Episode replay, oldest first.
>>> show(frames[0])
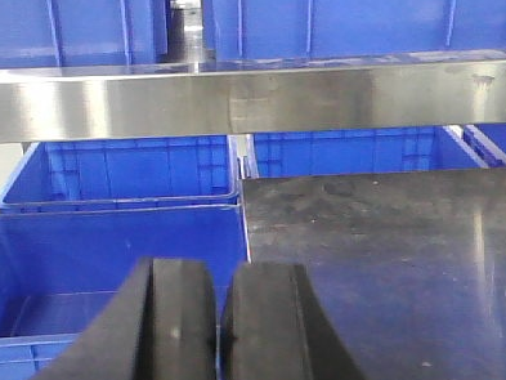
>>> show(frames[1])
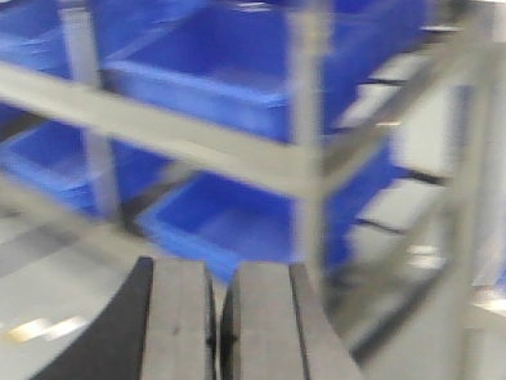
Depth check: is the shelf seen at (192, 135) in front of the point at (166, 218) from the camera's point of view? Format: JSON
{"result": true}

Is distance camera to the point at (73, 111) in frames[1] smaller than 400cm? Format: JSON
{"result": true}

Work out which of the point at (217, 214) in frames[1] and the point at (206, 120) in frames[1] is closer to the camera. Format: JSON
{"result": "point at (206, 120) in frames[1]"}

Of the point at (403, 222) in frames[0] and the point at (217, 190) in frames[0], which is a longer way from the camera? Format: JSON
{"result": "point at (217, 190) in frames[0]"}

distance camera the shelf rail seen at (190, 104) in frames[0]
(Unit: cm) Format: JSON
{"result_cm": 56.9}

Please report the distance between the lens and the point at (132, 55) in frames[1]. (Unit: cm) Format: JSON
{"result_cm": 134.3}

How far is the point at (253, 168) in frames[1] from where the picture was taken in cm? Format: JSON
{"result_cm": 118.8}

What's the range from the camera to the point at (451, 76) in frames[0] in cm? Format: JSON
{"result_cm": 57.3}

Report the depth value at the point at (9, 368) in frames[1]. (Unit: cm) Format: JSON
{"result_cm": 155.0}

